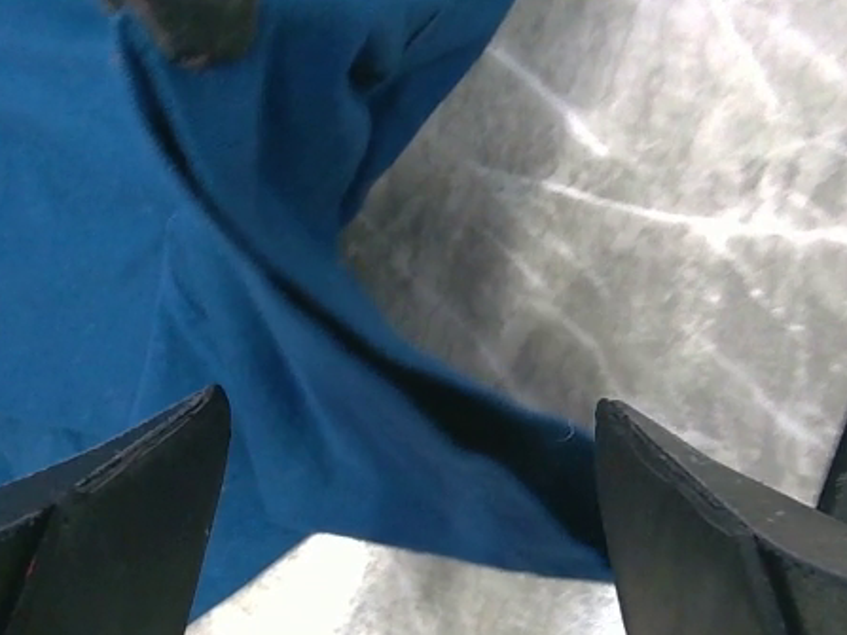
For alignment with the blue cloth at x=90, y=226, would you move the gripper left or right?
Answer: The answer is left.
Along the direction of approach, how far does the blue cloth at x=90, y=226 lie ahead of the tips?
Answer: Looks like 0.116 m.
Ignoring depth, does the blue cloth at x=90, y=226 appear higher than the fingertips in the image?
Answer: Yes.
